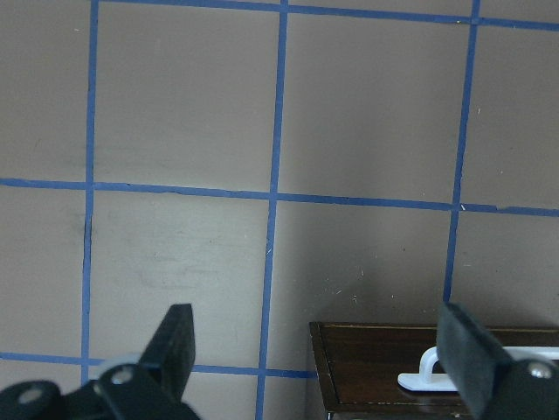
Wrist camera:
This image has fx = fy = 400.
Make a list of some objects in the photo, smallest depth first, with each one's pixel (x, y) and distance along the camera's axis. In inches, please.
1. white plastic handle: [425, 380]; 15.1 in
2. dark brown wooden box: [358, 367]; 17.0 in

